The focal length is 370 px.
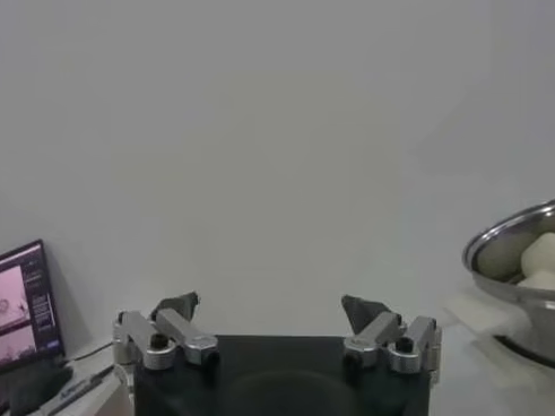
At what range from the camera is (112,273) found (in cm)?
80.0

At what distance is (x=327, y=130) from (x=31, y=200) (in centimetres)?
67.5

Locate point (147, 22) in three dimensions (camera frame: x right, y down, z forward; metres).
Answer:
(-0.264, -0.376, 0.736)

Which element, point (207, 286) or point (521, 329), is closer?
point (521, 329)

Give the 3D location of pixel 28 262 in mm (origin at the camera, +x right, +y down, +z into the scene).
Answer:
(-562, 124, 803)

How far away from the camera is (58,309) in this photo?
81.6cm

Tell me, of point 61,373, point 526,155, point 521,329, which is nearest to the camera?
point 521,329

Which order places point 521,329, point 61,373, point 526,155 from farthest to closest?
point 526,155, point 61,373, point 521,329

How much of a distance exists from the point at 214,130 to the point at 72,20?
15.27 inches

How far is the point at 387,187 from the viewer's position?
71.0 cm

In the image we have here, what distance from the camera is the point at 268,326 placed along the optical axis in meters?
0.766

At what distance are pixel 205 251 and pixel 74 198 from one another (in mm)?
321

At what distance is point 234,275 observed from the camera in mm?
766

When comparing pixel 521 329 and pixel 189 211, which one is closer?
pixel 521 329

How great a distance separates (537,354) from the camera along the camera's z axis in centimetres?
34.1

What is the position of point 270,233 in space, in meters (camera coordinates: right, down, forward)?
(-0.015, 0.051, 0.748)

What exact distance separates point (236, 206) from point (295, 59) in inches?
11.98

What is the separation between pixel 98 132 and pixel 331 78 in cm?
49.5

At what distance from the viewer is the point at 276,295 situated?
759 millimetres

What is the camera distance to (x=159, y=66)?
2.434ft

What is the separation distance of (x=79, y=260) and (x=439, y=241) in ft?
2.474

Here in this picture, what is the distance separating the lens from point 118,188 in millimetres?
780
